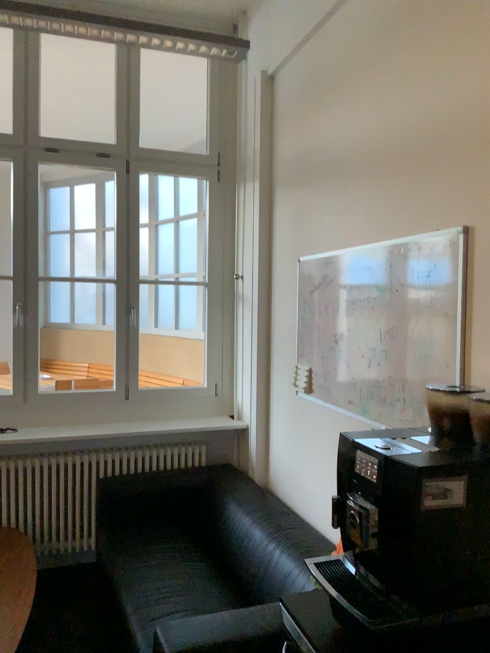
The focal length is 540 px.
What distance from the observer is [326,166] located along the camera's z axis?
8.11ft

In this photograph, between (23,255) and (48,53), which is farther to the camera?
(48,53)

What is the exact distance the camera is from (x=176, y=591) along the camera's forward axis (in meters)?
2.31

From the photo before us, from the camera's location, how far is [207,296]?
12.6ft

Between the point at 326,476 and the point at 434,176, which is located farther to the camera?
the point at 326,476

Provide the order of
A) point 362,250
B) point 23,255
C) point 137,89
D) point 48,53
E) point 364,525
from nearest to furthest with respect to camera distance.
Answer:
point 364,525 < point 362,250 < point 23,255 < point 137,89 < point 48,53

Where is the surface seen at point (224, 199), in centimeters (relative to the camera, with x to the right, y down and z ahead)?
(-13, -84, 377)

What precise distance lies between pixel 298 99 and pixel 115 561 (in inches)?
96.7

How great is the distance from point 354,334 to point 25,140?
7.77 ft

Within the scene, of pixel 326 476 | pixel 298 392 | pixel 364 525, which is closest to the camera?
pixel 364 525

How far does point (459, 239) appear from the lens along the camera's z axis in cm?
163

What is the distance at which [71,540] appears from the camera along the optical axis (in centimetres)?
335

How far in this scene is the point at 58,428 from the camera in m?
3.26

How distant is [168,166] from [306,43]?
135 centimetres

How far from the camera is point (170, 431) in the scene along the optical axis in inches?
136

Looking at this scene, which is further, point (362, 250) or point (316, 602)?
point (362, 250)

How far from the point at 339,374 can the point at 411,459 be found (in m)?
1.19

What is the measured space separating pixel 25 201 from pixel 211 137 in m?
1.32

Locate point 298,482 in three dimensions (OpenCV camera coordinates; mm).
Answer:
(277, 827, 2758)

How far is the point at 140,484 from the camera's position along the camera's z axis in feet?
10.6

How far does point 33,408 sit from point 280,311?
5.37ft

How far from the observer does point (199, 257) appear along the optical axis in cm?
386

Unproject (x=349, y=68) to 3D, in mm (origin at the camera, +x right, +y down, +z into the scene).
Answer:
(440, -1044, 2262)
